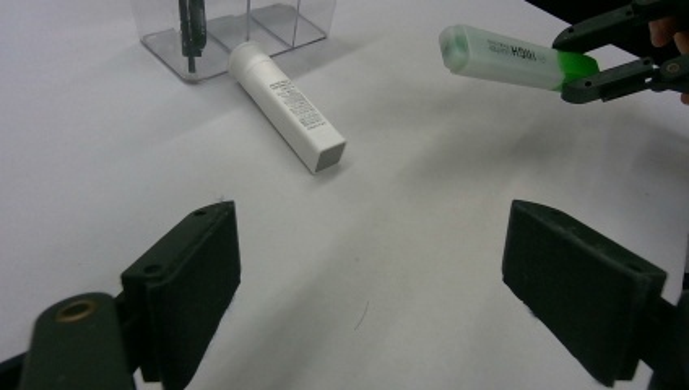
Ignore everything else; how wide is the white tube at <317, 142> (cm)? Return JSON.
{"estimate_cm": 2.3}

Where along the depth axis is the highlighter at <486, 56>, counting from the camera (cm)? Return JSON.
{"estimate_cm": 17.7}

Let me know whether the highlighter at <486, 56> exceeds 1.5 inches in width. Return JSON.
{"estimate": false}

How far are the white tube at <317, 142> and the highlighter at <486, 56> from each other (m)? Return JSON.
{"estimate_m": 0.096}

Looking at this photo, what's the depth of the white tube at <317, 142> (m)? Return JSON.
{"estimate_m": 0.180}

